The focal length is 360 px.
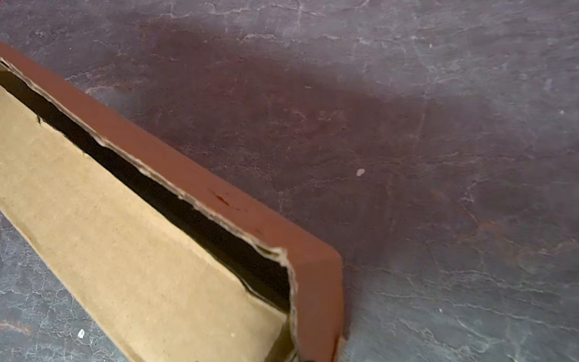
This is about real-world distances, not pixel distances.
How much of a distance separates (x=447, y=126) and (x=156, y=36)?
34.3cm

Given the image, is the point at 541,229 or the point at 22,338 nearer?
the point at 541,229

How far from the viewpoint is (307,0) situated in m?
0.396

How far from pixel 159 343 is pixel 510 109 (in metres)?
0.304

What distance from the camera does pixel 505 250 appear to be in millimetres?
270

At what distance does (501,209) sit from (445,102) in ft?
0.306

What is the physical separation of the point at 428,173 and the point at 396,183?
0.99 inches

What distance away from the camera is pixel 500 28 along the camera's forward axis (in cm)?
33.4

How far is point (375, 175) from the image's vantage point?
30.9 centimetres

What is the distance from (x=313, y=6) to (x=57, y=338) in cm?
40.5

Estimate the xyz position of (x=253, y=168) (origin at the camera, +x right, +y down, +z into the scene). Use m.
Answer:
(-0.036, -0.011, 0.335)

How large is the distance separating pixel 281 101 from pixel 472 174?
0.574 feet

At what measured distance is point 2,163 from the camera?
184mm

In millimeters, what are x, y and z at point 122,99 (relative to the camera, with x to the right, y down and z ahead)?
(-201, -91, 406)

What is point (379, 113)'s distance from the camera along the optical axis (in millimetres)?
329

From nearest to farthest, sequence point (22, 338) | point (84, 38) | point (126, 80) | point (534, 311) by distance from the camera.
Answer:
point (534, 311), point (22, 338), point (126, 80), point (84, 38)

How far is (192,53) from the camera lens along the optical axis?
408mm

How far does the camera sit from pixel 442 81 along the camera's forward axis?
0.328m

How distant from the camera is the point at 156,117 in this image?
38.4 cm

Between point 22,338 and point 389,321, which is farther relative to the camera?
point 22,338

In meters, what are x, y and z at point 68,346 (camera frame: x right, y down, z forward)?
(-0.205, 0.143, 0.306)

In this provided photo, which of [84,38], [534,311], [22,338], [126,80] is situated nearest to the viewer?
[534,311]
